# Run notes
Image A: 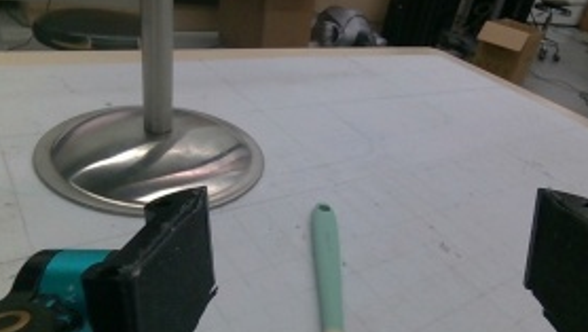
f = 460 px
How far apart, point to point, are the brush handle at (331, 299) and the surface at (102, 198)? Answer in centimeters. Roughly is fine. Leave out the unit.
15

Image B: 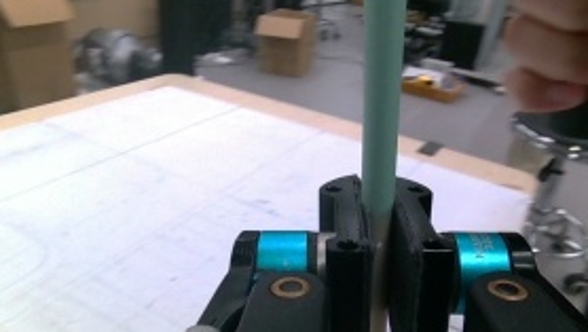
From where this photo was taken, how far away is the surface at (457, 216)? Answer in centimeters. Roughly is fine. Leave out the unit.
41

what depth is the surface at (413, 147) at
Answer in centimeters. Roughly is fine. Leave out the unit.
58

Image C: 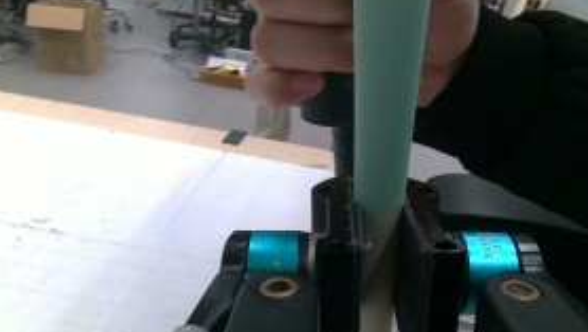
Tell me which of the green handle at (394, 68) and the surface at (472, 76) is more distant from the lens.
surface at (472, 76)

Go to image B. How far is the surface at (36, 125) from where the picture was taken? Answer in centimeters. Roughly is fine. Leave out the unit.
52

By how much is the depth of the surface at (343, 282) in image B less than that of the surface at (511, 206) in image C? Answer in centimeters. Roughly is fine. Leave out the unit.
31

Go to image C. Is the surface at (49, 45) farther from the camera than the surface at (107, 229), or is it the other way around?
surface at (49, 45)

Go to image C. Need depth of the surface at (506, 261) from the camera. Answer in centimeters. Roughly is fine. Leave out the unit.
8

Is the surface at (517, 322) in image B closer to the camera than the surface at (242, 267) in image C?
yes

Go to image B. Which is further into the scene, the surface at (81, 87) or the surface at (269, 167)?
surface at (81, 87)

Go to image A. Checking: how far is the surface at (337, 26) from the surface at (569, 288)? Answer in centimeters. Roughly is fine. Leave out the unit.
266

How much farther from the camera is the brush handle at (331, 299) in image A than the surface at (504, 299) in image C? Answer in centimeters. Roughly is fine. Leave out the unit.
17

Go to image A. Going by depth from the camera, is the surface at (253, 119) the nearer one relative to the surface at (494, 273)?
no

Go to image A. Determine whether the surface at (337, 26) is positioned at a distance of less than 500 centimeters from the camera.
yes

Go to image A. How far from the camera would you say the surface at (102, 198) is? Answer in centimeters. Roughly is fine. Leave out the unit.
27

